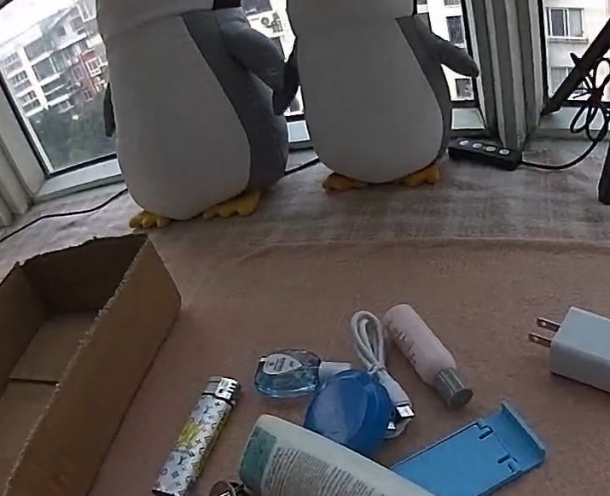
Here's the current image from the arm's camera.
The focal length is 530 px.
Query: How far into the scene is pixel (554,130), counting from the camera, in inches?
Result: around 18.0in
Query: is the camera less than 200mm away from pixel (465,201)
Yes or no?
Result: no
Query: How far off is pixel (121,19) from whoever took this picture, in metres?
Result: around 0.428m
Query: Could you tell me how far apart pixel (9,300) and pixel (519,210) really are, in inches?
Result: around 16.8in
